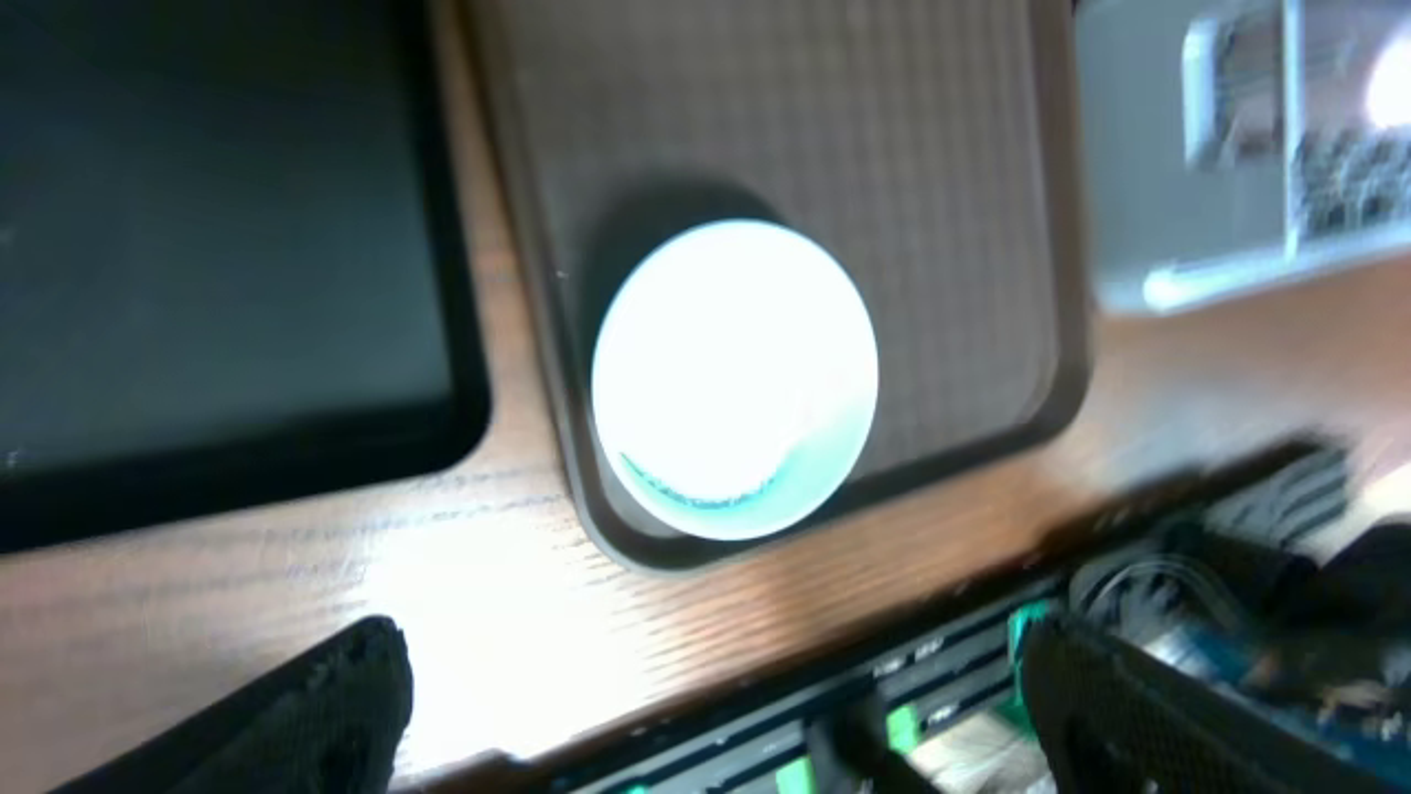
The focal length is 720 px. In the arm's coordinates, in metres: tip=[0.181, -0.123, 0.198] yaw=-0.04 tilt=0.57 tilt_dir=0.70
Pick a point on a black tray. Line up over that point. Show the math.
Black tray: at (854, 120)
Where the gripper would land: (483, 442)
Offset right in the image ≈ 0.168 m
Offset up in the image ≈ 0.144 m
Image right, in the arm's axes = (cos(yaw), sin(yaw)) = (cos(-0.04), sin(-0.04)) = (0.999, -0.040)
Image up, in the arm's axes = (-sin(yaw), cos(yaw)) = (0.040, 0.999)
Move = offset right * image right + offset up * image up = 0.168 * (0.999, -0.040) + 0.144 * (0.040, 0.999) = (0.174, 0.137) m
Goal = tip + move = (0.181, -0.123) + (0.174, 0.137) = (0.355, 0.014) m
Distance to move = sqrt(0.174^2 + 0.137^2) = 0.221 m
Lined up already (within 0.02 m)? 0.221 >= 0.02, so no
